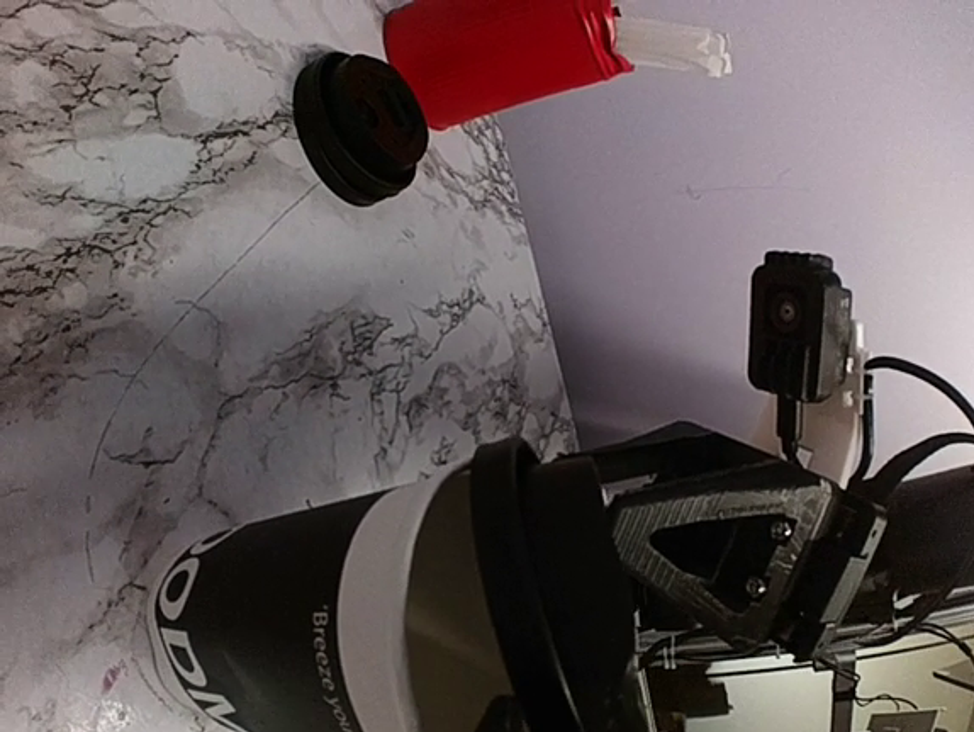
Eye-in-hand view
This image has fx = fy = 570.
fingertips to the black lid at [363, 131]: 0.26 m
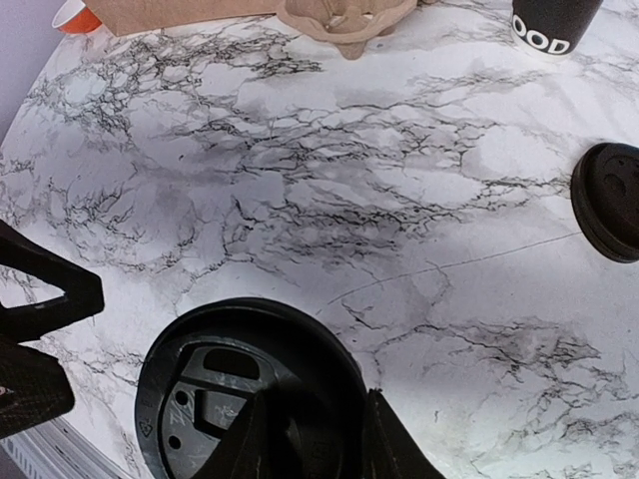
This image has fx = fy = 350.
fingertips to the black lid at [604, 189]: 0.22 m
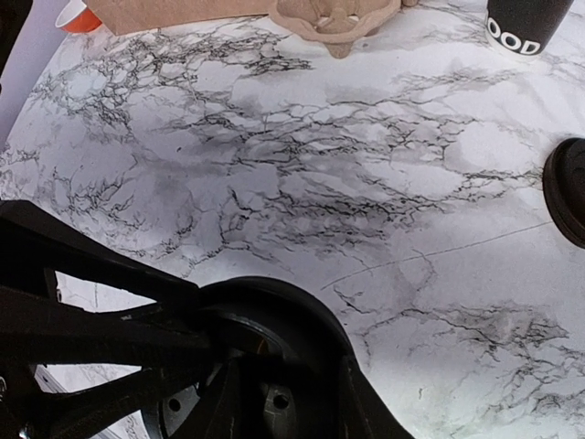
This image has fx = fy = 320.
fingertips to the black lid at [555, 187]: 0.22 m
